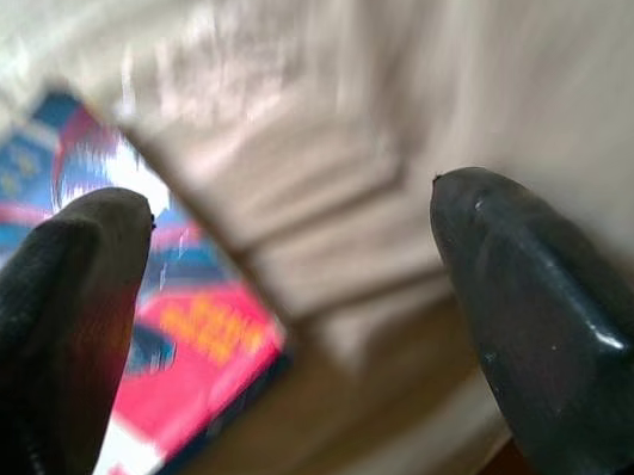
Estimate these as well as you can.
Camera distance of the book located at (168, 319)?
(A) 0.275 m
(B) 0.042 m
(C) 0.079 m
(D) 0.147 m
D
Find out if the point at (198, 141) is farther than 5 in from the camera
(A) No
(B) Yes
B
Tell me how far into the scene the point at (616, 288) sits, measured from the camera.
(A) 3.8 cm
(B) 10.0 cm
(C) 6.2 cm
C
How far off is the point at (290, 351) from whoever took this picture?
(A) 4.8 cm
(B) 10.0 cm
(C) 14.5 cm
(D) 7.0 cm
C
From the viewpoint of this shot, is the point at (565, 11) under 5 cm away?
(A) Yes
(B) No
B
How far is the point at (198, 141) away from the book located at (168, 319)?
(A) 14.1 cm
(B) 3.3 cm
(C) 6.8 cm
C
